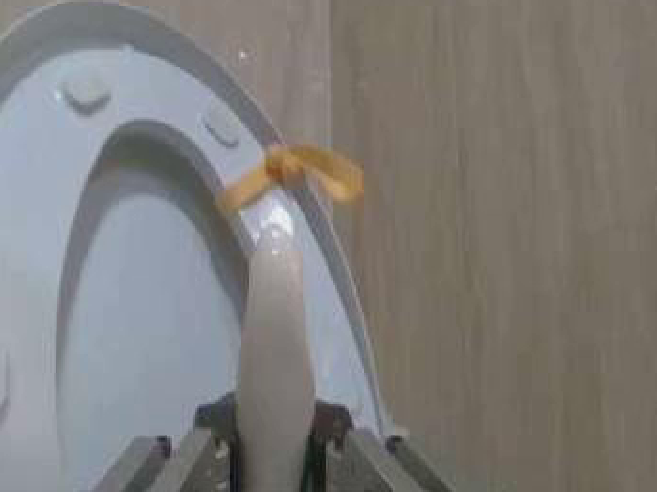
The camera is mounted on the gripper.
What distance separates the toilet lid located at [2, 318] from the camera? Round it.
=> 38 cm.
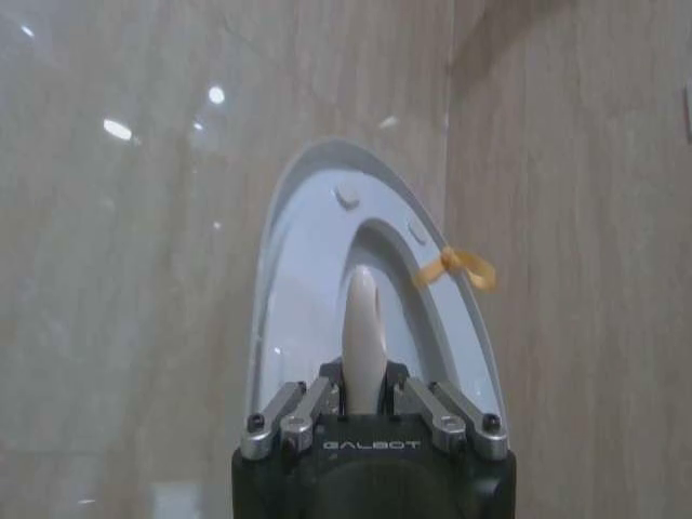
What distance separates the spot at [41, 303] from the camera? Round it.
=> 47 cm.
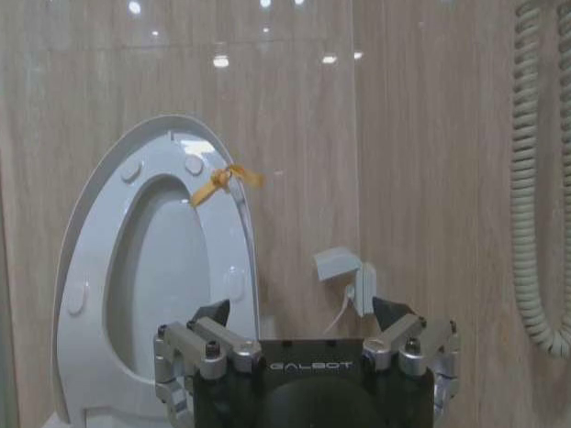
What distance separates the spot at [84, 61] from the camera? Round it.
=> 89 cm.
